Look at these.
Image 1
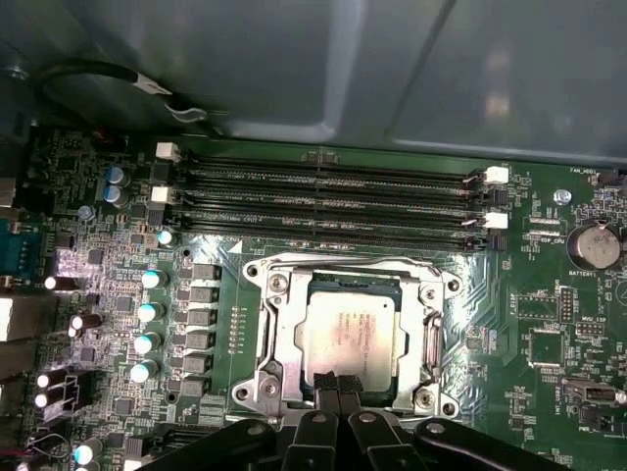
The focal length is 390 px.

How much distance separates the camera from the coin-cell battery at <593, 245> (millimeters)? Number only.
179

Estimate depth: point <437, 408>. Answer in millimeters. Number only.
171

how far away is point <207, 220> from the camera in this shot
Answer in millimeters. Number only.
183

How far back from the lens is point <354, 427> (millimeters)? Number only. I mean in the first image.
108

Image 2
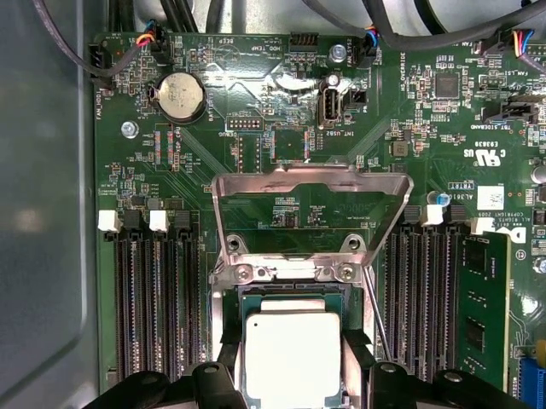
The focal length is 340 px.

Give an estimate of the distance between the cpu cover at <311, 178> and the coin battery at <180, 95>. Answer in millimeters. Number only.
69

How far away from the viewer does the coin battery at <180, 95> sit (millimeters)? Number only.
147

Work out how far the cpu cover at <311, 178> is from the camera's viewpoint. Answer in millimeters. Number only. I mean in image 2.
156

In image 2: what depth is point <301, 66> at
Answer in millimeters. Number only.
155

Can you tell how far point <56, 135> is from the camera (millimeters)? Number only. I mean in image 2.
130

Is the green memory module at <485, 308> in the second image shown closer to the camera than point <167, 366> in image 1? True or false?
true

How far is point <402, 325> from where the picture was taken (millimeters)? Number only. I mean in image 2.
158

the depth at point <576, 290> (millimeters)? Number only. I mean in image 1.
183

